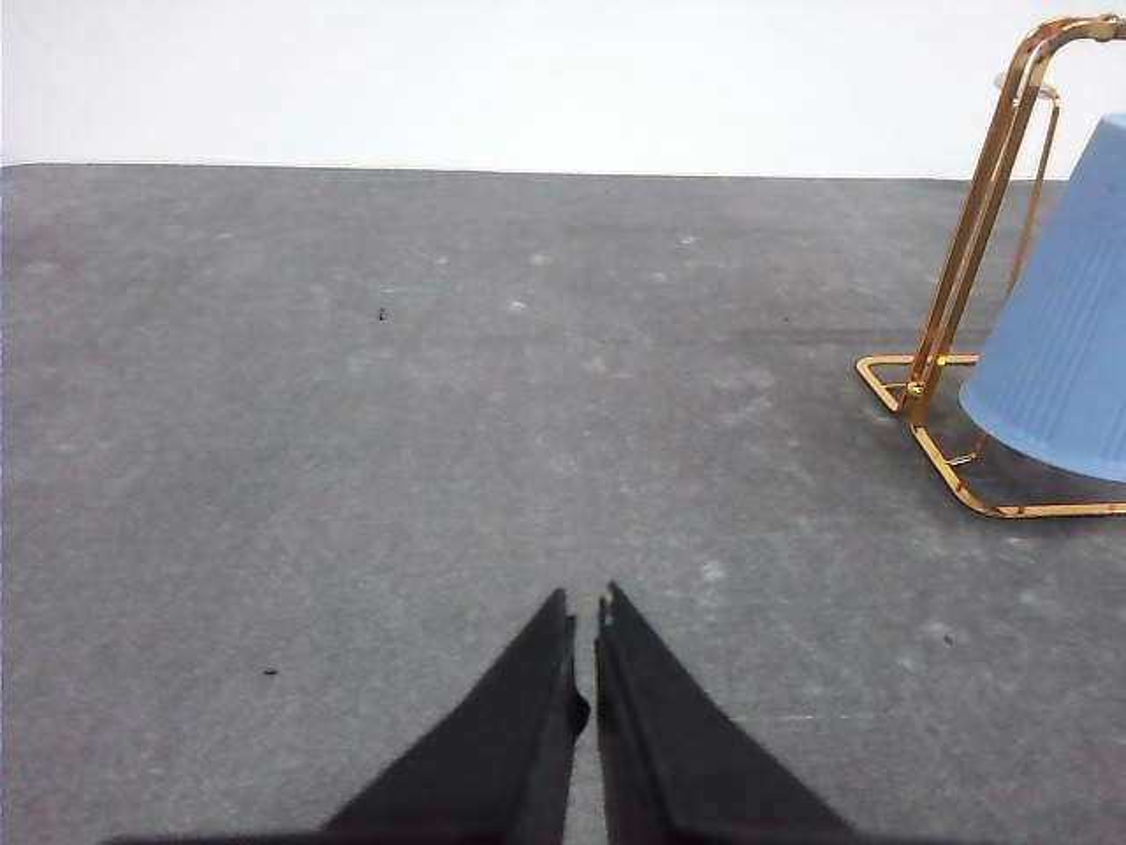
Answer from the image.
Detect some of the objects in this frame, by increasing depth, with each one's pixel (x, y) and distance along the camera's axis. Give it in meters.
- blue lamp shade: [1047, 382], 0.282 m
- gold metal frame: [906, 384], 0.382 m

